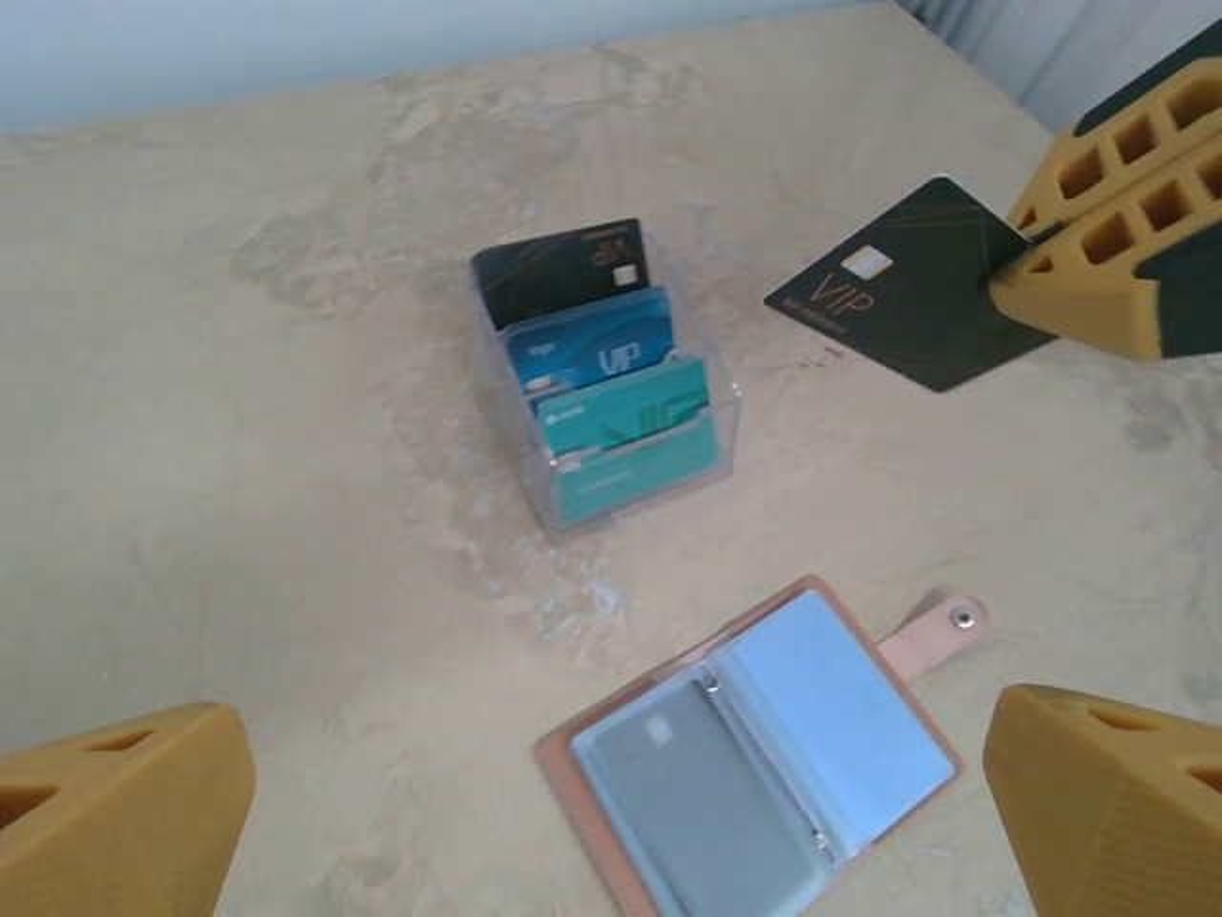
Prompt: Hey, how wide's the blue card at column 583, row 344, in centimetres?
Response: Around 3.5 centimetres, I'd say.

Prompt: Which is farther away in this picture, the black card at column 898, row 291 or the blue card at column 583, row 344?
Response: The blue card sits farther back.

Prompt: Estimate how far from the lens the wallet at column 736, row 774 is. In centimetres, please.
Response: Its depth is about 30.0 centimetres.

